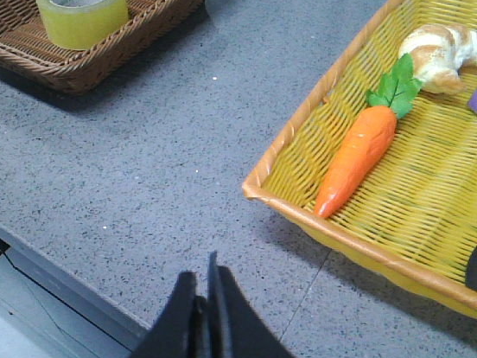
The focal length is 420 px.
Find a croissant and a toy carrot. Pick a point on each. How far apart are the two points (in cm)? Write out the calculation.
Croissant: at (435, 57), depth ≈ 42.9 cm
Toy carrot: at (358, 156), depth ≈ 37.3 cm
Gap across the image ≈ 14.2 cm
Depth gap = 42.9 - 37.3 = 5.6 cm
Total distance = √(gap across the image² + depth gap²) = √(14.2² + 5.6²) = 15.3 cm
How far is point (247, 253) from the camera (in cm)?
35.7
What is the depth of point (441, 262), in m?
0.337
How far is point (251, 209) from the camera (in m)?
0.387
